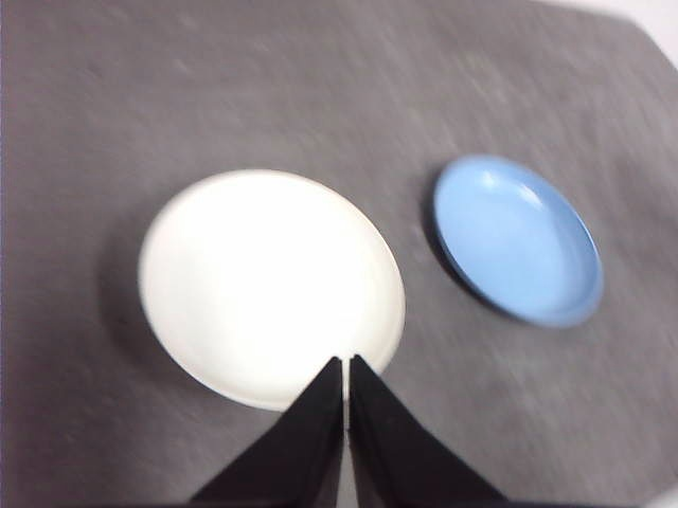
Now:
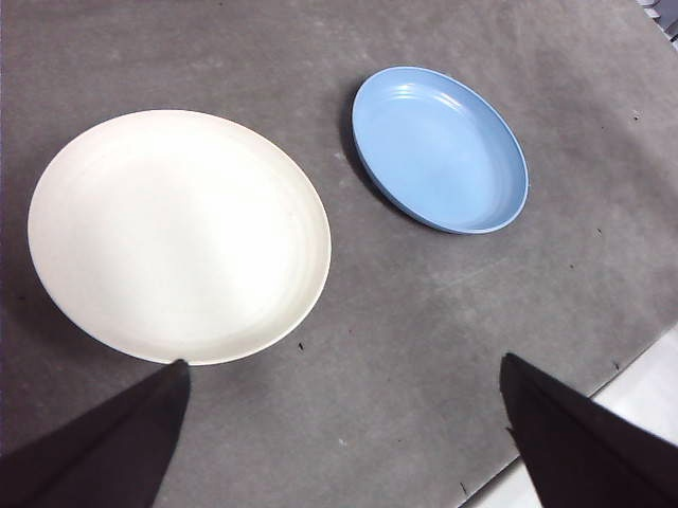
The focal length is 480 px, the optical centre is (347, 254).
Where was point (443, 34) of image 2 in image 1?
[526, 133]
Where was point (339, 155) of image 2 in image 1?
[418, 230]
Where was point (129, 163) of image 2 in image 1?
[235, 213]
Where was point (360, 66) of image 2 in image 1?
[446, 153]
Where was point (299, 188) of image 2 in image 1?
[378, 255]
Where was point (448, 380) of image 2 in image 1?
[503, 469]
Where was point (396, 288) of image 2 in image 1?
[459, 365]
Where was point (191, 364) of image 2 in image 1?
[261, 403]
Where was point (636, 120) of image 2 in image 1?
out of view
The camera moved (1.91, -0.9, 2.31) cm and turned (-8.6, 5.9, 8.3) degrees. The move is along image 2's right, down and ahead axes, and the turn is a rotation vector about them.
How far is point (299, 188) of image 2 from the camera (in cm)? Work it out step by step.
Match in image 1: (378, 255)
Lens distortion: small
With the camera's turn undone = (378, 255) rotated by (8.6, -5.9, -8.3) degrees = (323, 182)
Parallax in x = 323 − 299 = 24 px
Pixels from centre = 323 − 347 = -24 px
Depth = (focal length × move right − pixels from centre × move ahead) / parallax = (480 × 1.91 − (-24) × 2.31) / 24 = (916.8 − (-55.44)) / 24 = 972.24 / 24 = 40.5 cm
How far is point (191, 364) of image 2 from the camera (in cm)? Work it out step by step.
Match in image 1: (261, 403)
Lens distortion: small
With the camera's turn undone = (261, 403) rotated by (8.6, -5.9, -8.3) degrees = (230, 344)
Parallax in x = 230 − 191 = 39 px
Pixels from centre = 230 − 347 = -117 px
Depth = (focal length × move right − pixels from centre × move ahead) / parallax = (480 × 1.91 − (-117) × 2.31) / 39 = (916.8 − (-270.27)) / 39 = 1187.07 / 39 = 30.4 cm
